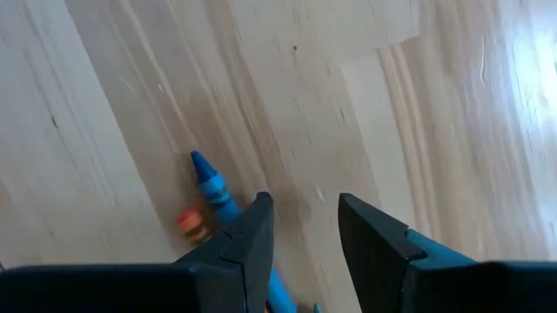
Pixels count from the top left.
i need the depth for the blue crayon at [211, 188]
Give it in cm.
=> 10.6 cm
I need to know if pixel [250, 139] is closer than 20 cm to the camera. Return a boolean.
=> true
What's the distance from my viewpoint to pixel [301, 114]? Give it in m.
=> 0.114 m
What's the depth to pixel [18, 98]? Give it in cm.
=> 9.7 cm
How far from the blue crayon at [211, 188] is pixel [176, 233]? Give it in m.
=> 0.024 m
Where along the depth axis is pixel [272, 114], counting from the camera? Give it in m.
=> 0.112 m
